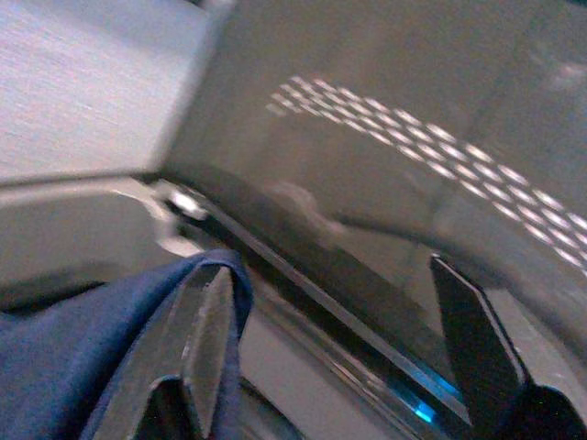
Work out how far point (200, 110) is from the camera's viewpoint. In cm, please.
34.1 cm
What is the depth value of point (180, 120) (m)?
0.350 m
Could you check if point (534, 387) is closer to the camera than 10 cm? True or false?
True
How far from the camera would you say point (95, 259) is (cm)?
31.7 cm
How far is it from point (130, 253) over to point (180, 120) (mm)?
131 mm
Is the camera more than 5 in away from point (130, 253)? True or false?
True
